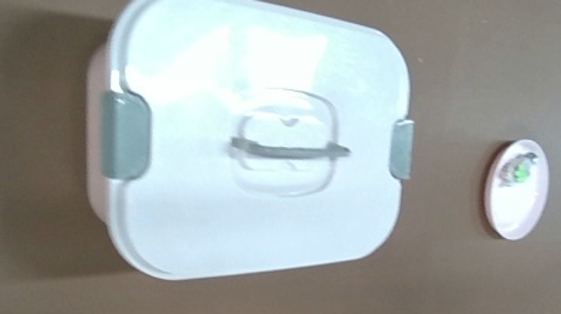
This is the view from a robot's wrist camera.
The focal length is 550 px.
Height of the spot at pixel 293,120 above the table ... 15.2 centimetres
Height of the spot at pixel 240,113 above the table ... 15.3 centimetres
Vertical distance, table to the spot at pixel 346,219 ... 15.2 centimetres
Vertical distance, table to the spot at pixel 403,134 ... 15.5 centimetres
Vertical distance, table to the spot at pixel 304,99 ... 15.2 centimetres
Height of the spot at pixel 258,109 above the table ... 15.3 centimetres
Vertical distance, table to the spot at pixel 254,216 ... 15.3 centimetres
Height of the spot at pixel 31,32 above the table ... 0.0 centimetres
